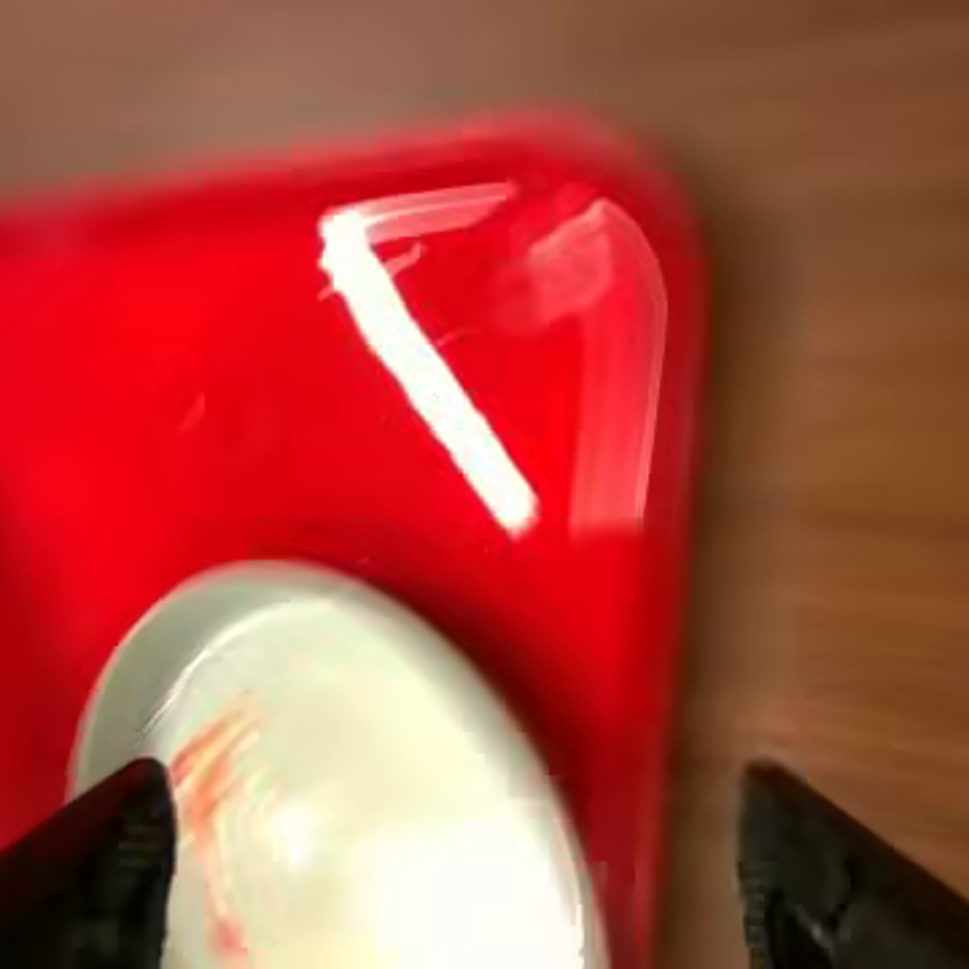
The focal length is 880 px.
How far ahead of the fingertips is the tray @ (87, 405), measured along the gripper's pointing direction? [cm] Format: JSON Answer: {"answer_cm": 22.1}
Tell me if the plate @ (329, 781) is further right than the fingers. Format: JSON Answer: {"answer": false}
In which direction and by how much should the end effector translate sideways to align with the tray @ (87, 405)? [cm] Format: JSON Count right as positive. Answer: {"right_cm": -13.3}
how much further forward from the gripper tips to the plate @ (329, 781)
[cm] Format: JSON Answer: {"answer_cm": 12.0}
